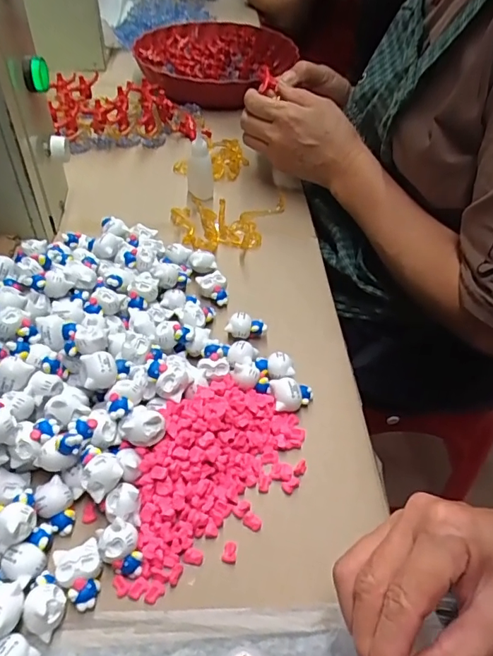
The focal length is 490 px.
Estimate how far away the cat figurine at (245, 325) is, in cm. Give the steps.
Edges: (224, 328), (267, 328)
Real span ≈ 3.6 cm
Span in the image = 267 - 224 = 43 px
Distance from the camera = focal length × real span / span in the image = 490 × 3.6 / 43 = 41.0 cm
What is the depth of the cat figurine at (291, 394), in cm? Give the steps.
Edges: (270, 393), (312, 393)
Real span ≈ 3.2 cm
Span in the image = 312 - 270 = 42 px
Distance from the camera = focal length × real span / span in the image = 490 × 3.2 / 42 = 37.3 cm
